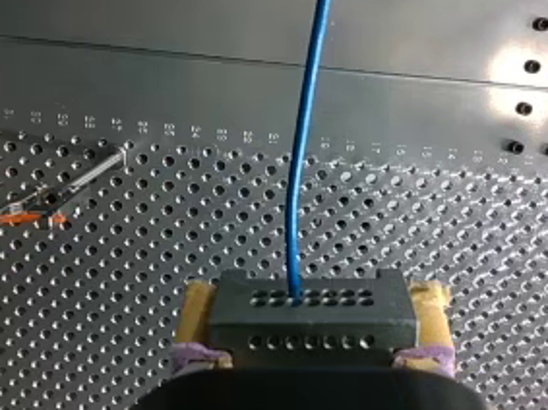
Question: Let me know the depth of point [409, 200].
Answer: approximately 46.4 cm

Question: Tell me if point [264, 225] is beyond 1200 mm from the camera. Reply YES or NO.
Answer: NO

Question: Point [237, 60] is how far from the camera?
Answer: approximately 44.2 cm

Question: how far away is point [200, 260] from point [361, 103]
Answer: approximately 18.1 cm

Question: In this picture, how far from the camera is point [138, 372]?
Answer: approximately 51.4 cm

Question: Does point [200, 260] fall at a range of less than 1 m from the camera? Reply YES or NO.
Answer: YES

